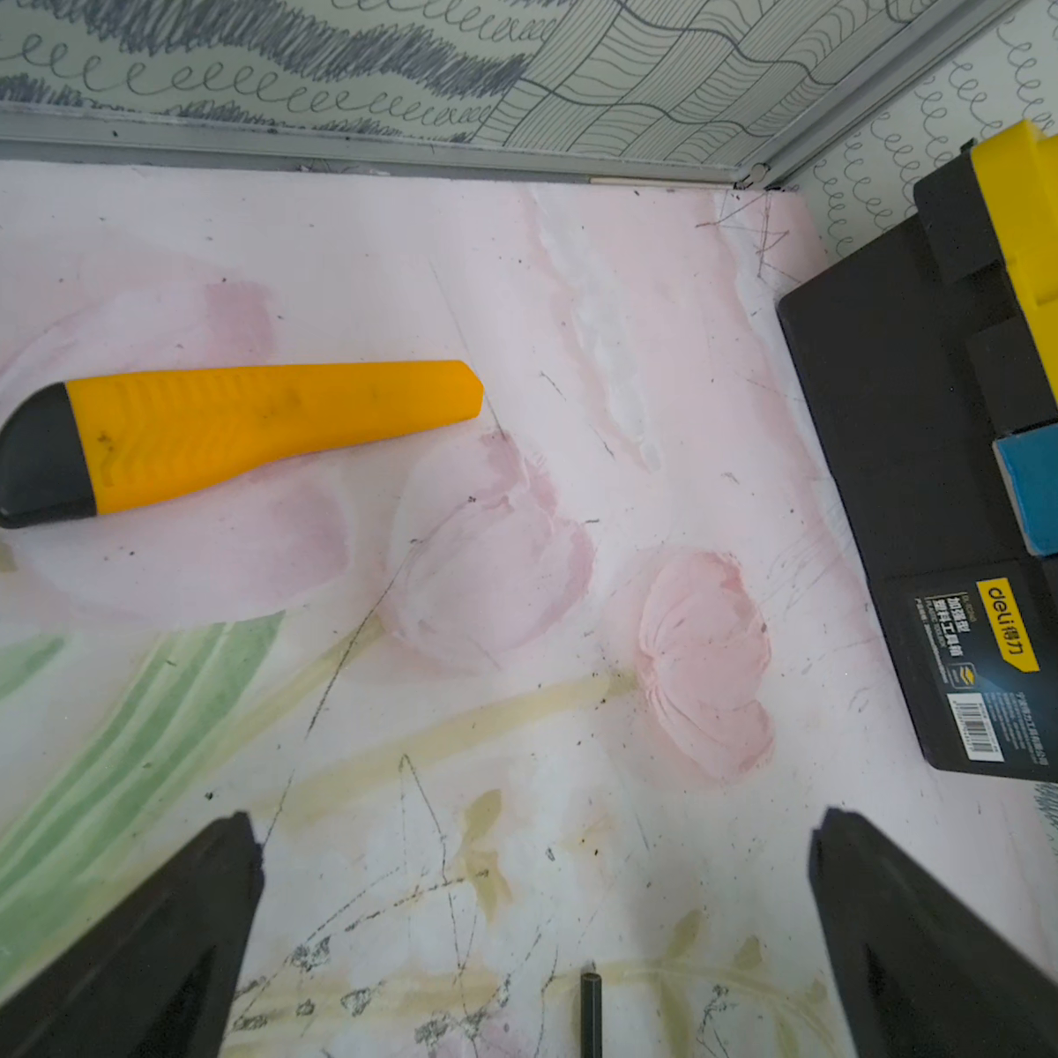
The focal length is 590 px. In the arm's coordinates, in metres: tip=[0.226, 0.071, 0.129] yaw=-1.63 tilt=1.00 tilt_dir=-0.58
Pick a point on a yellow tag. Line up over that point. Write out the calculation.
Yellow tag: at (998, 592)
Where the gripper would land: (311, 802)
Gap right in the picture ≈ 0.369 m
Gap up in the picture ≈ 0.094 m
Picture right, in the arm's axes = (cos(yaw), sin(yaw)) = (cos(-1.63), sin(-1.63)) = (-0.059, -0.998)
Picture up, in the arm's axes = (-sin(yaw), cos(yaw)) = (0.998, -0.059)
Move = gap right * picture right + gap up * picture up = 0.369 * (-0.059, -0.998) + 0.094 * (0.998, -0.059) = (0.072, -0.374) m
New position = tip + move = (0.226, 0.071) + (0.072, -0.374) = (0.298, -0.303) m
Length of the move = sqrt(0.072^2 + (-0.374)^2) = 0.381 m
Lined up before moving (within 0.02 m)? 0.381 >= 0.02, so no
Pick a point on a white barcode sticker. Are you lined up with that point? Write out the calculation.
White barcode sticker: at (968, 703)
Where the gripper would land: (311, 802)
Gap right in the picture ≈ 0.396 m
Gap up in the picture ≈ 0.038 m
Picture right, in the arm's axes = (cos(yaw), sin(yaw)) = (cos(-1.63), sin(-1.63)) = (-0.059, -0.998)
Picture up, in the arm's axes = (-sin(yaw), cos(yaw)) = (0.998, -0.059)
Move = gap right * picture right + gap up * picture up = 0.396 * (-0.059, -0.998) + 0.038 * (0.998, -0.059) = (0.015, -0.397) m
New position = tip + move = (0.226, 0.071) + (0.015, -0.397) = (0.241, -0.326) m
Length of the move = sqrt(0.015^2 + (-0.397)^2) = 0.397 m
Lined up (within 0.02 m)? 0.397 >= 0.02, so no
